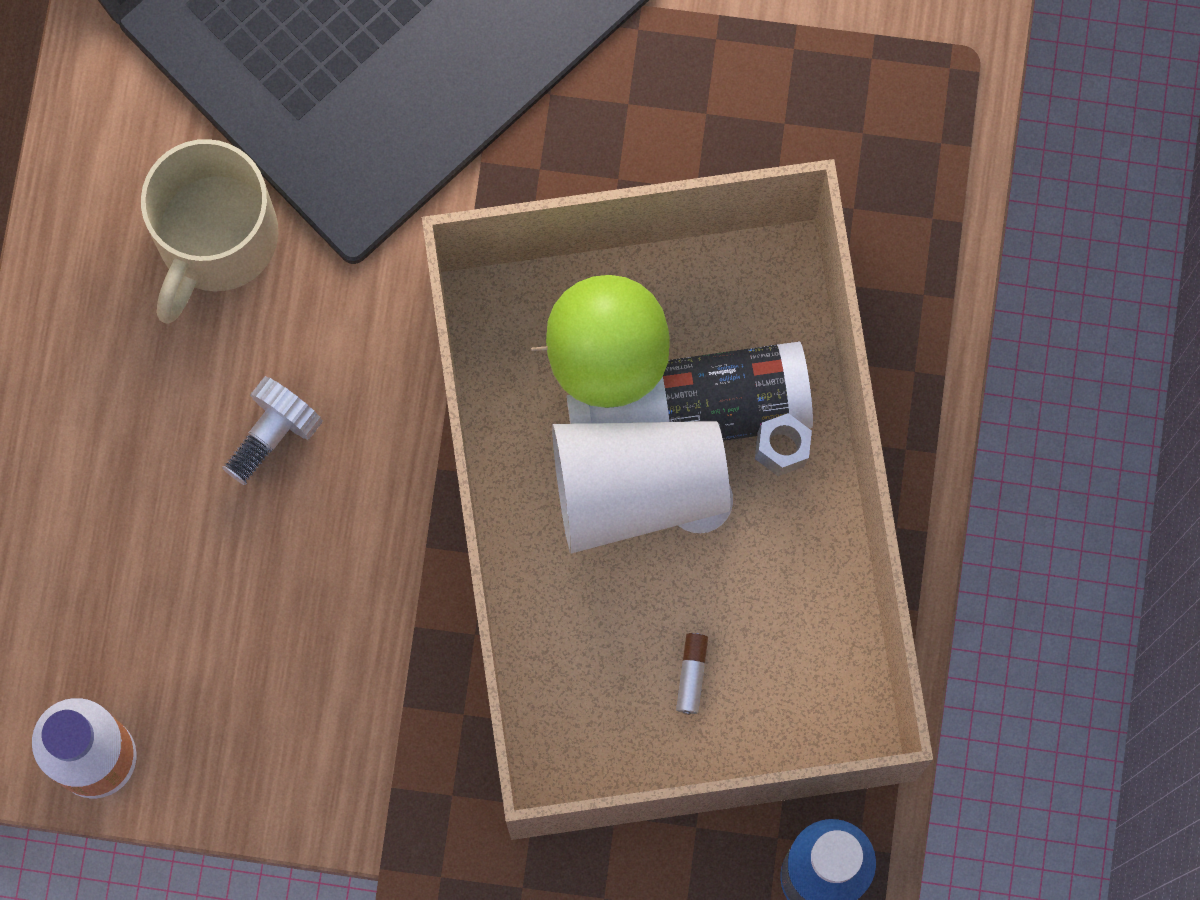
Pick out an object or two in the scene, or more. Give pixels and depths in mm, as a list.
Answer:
- nut (789, 430): 2189 mm
- bottle (719, 392): 2190 mm

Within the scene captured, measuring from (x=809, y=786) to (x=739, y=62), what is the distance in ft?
1.622

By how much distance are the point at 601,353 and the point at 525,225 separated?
0.110 m

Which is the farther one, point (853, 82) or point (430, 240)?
point (853, 82)

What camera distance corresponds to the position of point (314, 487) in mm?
2241

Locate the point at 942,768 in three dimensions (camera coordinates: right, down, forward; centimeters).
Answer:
(30.3, 28.1, 305.3)

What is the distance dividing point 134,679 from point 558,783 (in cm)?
28.1

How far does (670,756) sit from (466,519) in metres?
0.217

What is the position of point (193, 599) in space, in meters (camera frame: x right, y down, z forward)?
(-0.262, 0.096, 2.227)

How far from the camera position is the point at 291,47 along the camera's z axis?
90.08 inches

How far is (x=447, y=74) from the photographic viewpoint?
2.285m

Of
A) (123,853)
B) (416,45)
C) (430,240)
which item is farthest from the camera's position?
(123,853)

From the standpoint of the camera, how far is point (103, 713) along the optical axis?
2125 millimetres

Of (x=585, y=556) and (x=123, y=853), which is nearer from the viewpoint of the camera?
(x=585, y=556)

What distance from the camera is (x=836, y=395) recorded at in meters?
2.247

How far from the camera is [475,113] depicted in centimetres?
228.0

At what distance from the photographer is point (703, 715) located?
220.5 centimetres

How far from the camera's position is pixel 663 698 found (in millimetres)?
2207
